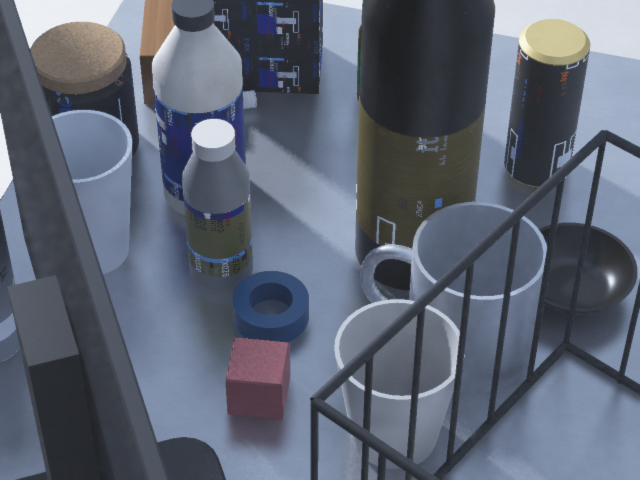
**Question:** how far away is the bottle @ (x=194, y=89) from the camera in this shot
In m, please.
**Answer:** 1.126

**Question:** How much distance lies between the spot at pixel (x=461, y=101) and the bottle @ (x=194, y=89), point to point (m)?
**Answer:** 0.204

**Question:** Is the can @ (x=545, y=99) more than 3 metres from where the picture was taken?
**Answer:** No.

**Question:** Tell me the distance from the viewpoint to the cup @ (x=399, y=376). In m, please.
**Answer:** 1.076

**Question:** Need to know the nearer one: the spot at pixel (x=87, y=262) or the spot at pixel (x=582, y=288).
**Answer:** spot at pixel (x=87, y=262)

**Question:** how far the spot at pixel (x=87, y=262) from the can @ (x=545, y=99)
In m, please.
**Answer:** 0.604

